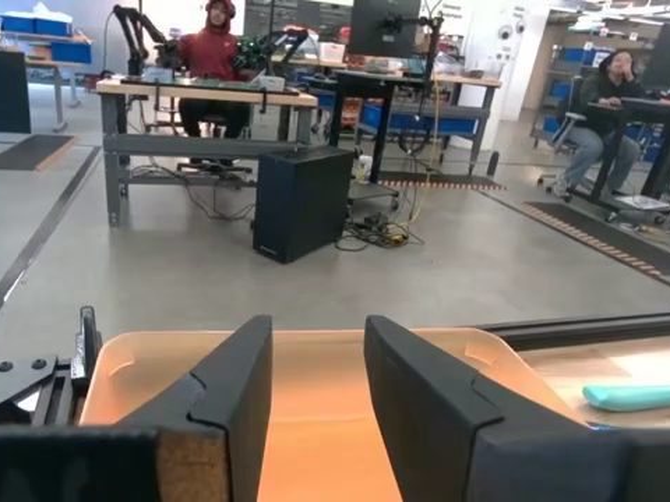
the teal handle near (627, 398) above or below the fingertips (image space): below
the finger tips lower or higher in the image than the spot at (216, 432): higher
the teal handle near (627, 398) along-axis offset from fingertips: 19 cm
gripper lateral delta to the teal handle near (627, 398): right 25 cm
